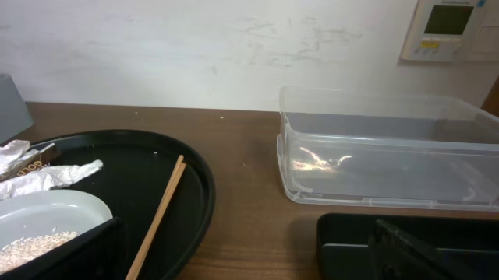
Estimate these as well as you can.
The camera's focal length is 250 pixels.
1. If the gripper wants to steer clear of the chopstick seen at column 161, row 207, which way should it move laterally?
right
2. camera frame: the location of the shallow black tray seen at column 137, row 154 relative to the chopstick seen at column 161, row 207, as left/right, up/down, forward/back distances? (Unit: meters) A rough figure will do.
0.08 left; 0.06 up; 0.12 forward
